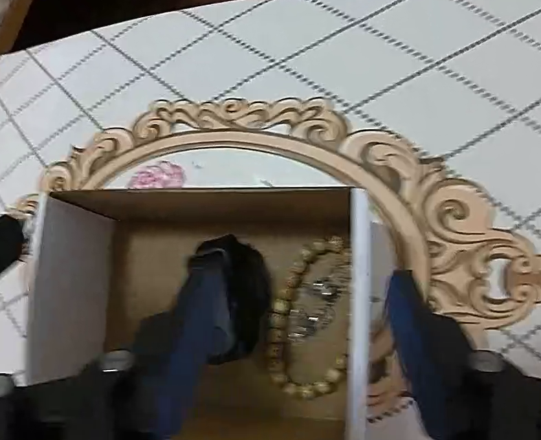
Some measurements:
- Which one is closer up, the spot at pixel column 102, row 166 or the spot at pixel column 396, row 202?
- the spot at pixel column 396, row 202
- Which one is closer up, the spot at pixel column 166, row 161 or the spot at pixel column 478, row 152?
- the spot at pixel column 478, row 152
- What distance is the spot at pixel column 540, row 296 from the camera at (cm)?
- 19.9 cm
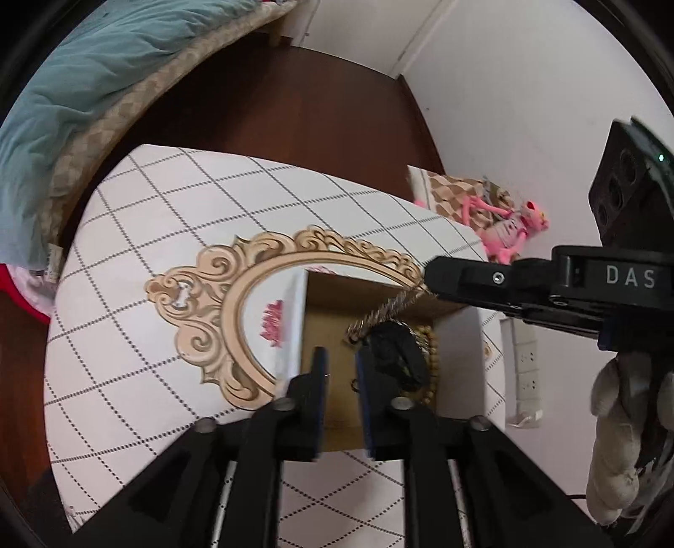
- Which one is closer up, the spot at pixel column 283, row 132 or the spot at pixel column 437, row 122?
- the spot at pixel column 283, row 132
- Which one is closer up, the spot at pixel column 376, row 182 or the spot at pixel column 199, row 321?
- the spot at pixel column 199, row 321
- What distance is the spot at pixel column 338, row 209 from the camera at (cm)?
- 29.4 cm
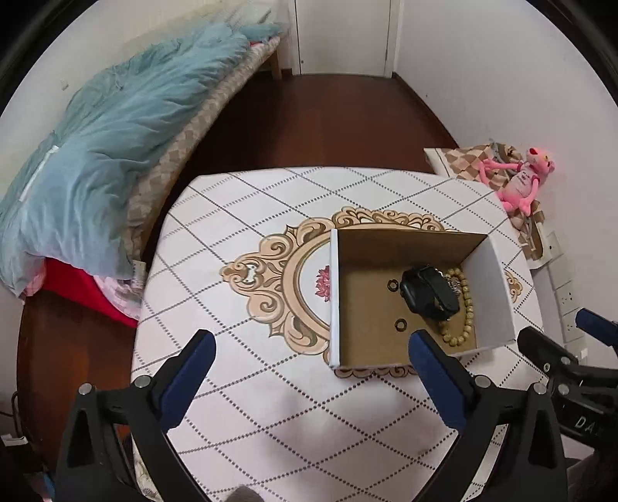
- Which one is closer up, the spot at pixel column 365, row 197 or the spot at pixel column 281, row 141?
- the spot at pixel column 365, row 197
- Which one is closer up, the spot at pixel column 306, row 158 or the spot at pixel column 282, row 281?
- the spot at pixel column 282, row 281
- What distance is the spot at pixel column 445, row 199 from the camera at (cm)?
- 31.8 cm
